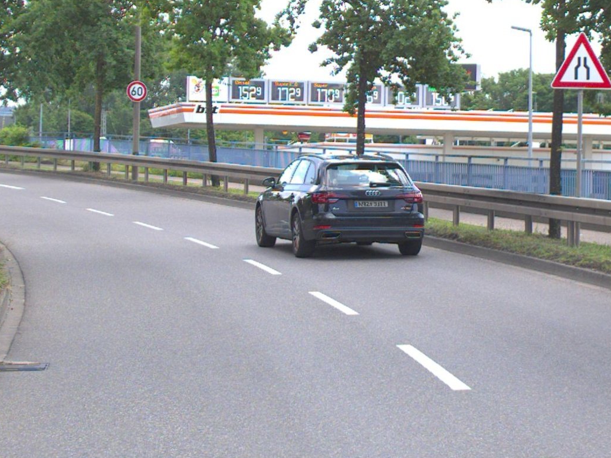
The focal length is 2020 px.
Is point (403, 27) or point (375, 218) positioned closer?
point (375, 218)

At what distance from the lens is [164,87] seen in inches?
2309

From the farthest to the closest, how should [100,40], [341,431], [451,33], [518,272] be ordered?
[100,40] → [451,33] → [518,272] → [341,431]

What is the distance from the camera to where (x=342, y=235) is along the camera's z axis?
89.7 feet

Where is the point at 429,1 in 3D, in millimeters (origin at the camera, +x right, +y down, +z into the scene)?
(2445, -4465, 39813)

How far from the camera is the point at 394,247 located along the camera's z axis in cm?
2877

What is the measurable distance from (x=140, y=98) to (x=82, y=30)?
1177 cm

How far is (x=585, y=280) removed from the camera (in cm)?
2271

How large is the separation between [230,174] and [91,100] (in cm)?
1483

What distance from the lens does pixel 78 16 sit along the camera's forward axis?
210 ft

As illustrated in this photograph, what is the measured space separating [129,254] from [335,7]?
14374 millimetres

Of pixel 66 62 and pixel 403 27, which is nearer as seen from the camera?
pixel 403 27

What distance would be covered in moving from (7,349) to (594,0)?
43.8 ft

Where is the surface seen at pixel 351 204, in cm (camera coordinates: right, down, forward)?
(61, -32, 2691)

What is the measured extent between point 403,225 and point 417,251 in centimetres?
106

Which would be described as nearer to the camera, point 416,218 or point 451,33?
point 416,218

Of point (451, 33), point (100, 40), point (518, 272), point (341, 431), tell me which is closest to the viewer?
point (341, 431)

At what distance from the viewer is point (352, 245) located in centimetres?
2955

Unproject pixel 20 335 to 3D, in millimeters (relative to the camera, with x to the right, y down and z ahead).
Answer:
(-2372, 882, 16847)

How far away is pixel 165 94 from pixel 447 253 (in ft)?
107

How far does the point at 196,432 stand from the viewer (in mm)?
11011

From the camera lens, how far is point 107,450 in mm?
10503

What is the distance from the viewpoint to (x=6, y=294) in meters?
19.1
